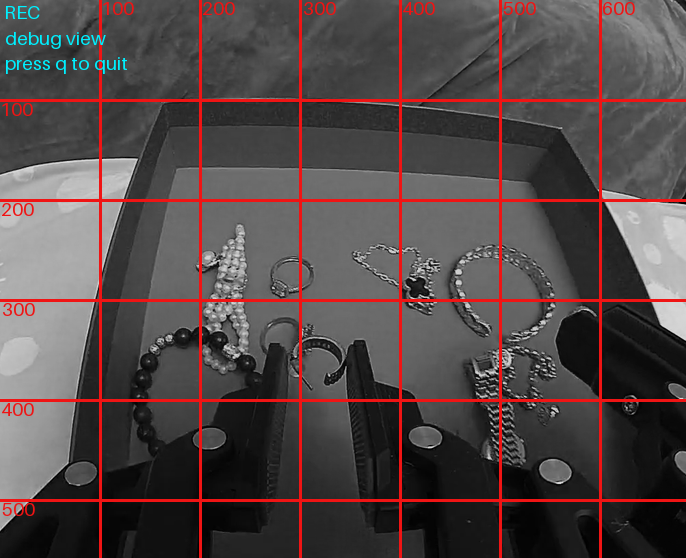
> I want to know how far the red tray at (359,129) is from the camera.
22.3cm.
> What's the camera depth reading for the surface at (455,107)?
63.7cm.
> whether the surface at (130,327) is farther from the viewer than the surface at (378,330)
No.
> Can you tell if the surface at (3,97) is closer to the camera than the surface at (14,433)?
No.
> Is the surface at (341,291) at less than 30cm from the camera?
Yes.
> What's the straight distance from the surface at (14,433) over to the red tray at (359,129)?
23.4cm.
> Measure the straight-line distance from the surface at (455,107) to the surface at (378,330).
56.1cm.
